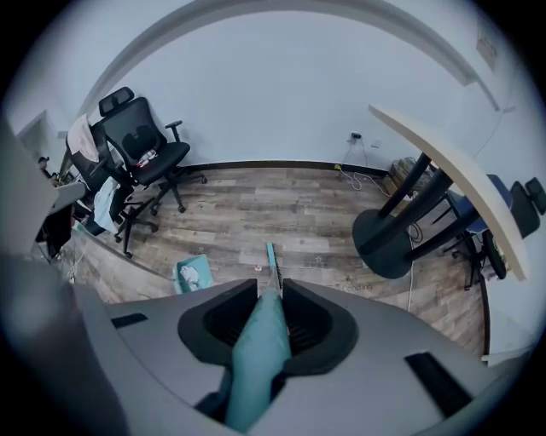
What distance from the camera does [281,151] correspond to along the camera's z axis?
3.801ft

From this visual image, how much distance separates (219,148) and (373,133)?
146.7 centimetres

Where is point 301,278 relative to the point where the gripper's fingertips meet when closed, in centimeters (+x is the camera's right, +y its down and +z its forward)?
(18.0, 31.6, 60.0)

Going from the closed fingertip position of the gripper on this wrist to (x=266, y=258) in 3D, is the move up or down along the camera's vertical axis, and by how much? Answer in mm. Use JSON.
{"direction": "down", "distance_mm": 212}

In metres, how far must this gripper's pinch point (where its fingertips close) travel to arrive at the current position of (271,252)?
0.681

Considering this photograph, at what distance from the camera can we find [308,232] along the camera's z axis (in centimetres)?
87.2

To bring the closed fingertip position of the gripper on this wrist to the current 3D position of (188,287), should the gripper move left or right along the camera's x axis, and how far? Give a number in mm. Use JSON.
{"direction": "left", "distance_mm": 524}

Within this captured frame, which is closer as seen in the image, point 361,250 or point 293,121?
point 361,250

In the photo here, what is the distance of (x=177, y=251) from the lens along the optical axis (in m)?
0.830

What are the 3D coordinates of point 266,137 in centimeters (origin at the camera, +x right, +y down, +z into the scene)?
(-5.1, -71.1, 105.0)

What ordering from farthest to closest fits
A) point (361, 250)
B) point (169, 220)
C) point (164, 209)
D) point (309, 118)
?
point (164, 209), point (169, 220), point (309, 118), point (361, 250)

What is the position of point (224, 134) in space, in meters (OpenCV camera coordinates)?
(-0.438, -0.764, 1.033)

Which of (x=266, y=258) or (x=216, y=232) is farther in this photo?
(x=216, y=232)

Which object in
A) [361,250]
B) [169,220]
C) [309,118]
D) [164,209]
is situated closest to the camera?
[361,250]

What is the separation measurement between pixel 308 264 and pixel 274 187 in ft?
2.315

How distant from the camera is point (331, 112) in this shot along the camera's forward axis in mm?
805

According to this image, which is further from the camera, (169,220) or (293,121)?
(169,220)

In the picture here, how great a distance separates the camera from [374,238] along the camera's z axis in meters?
0.655

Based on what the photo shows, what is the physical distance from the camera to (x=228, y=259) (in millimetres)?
795

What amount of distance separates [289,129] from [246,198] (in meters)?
0.706

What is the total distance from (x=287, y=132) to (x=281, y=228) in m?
0.824

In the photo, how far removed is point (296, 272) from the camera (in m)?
0.728

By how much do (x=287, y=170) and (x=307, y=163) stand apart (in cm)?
22.3

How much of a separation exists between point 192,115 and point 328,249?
61.23 inches

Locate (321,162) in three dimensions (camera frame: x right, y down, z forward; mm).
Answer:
(495, -551, 1202)

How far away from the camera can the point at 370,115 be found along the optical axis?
0.740 m

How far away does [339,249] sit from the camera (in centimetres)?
79.1
